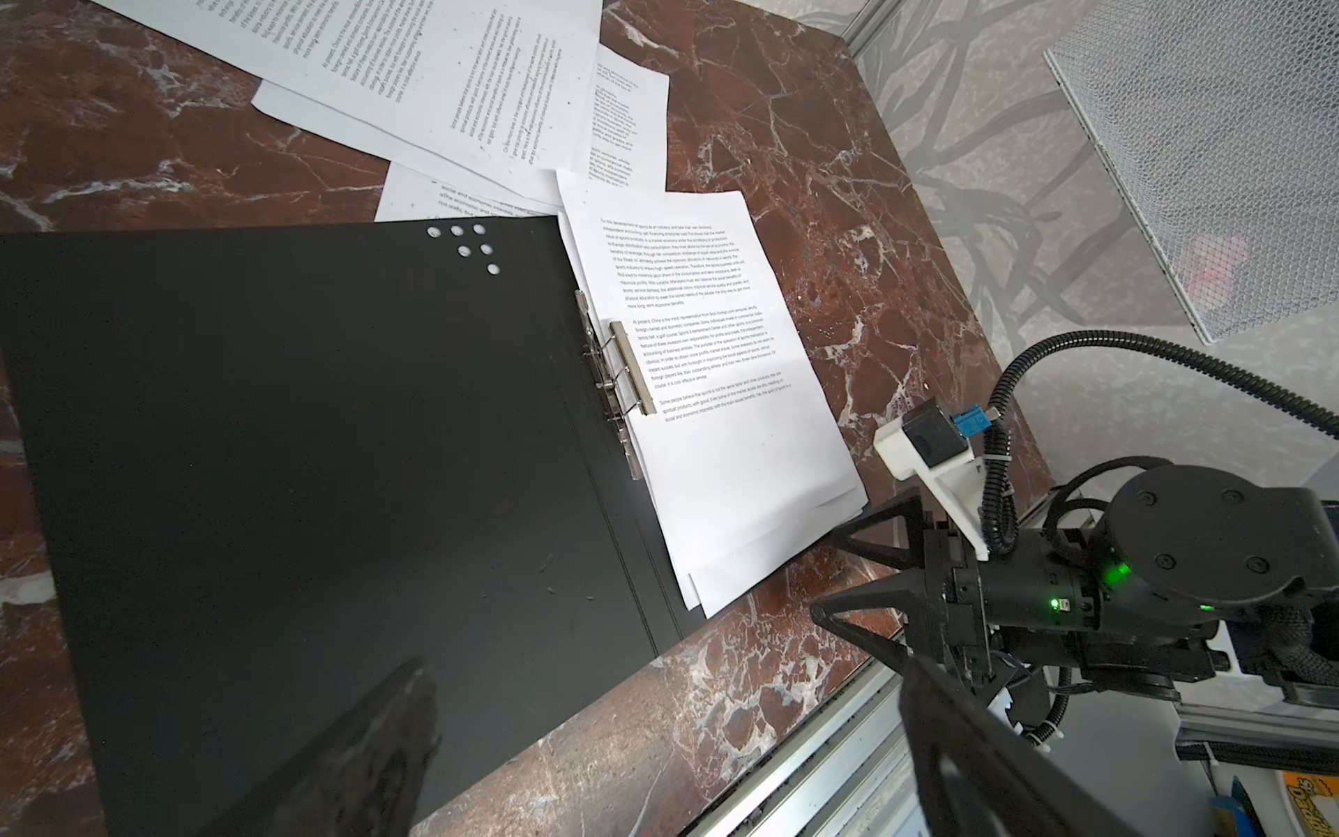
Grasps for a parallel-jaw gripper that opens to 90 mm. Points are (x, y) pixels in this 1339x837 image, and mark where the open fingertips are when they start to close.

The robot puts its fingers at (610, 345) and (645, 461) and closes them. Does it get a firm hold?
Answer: No

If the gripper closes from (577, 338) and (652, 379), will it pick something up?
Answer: Yes

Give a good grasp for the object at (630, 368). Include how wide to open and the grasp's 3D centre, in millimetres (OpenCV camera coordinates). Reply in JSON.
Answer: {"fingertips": [[602, 323], [644, 436]], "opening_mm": 86, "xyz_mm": [-33, -26, 345]}

